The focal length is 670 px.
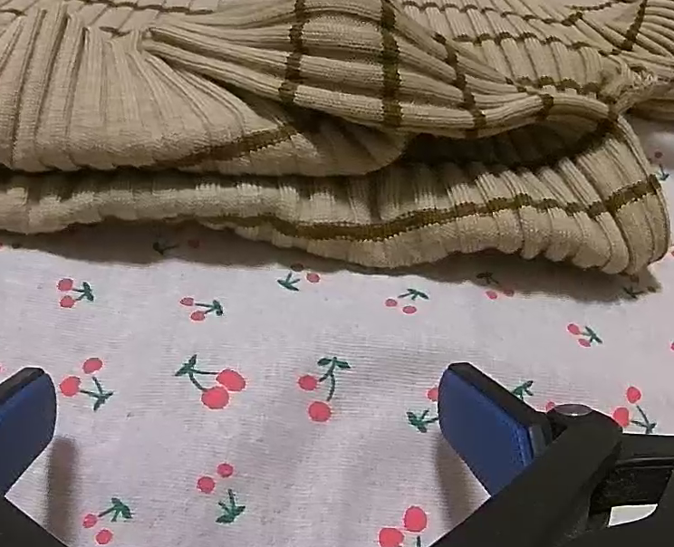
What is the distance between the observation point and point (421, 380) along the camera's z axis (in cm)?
18.1

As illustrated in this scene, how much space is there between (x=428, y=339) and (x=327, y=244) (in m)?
0.04

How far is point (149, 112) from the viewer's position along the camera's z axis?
19.0 cm

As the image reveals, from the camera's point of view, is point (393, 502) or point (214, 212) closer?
point (393, 502)

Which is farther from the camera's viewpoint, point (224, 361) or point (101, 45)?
point (101, 45)

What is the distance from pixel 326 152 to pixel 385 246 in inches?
1.32

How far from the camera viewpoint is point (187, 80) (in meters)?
0.20

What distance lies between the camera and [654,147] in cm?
26.2

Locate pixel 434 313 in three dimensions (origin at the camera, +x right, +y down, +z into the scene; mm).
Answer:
(29, 12, 197)

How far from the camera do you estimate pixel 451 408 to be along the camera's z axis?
130 millimetres

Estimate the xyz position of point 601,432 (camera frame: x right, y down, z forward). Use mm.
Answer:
(37, 23, 89)

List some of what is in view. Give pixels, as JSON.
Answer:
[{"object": "sweater", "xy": [158, 21]}]

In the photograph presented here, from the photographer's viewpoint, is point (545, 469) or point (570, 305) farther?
point (570, 305)

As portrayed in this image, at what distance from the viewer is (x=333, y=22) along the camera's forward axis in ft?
0.61

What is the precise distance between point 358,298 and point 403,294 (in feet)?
0.05

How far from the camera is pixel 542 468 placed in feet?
0.26

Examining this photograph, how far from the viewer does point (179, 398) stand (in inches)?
6.73

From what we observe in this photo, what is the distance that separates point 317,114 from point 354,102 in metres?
0.02
